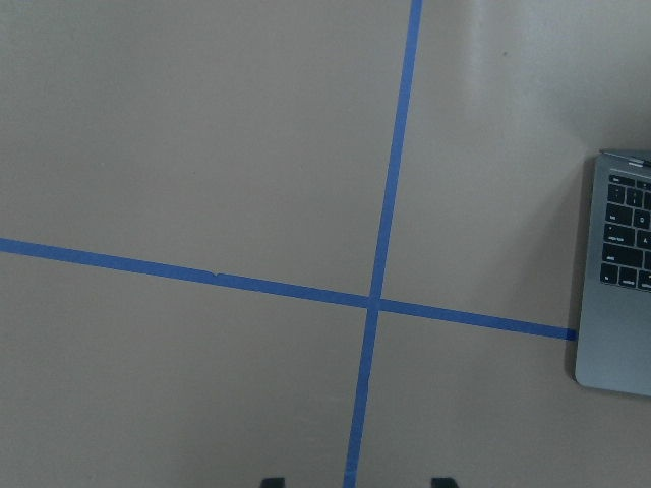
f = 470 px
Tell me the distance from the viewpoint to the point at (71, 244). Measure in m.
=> 0.367 meters
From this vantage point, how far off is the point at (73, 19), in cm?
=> 38.4 centimeters
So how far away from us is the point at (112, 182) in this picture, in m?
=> 0.376 meters
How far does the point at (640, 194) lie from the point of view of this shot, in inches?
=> 17.4 inches
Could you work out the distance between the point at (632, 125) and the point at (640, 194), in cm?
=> 6.9 centimeters
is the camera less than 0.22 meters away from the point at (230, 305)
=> no
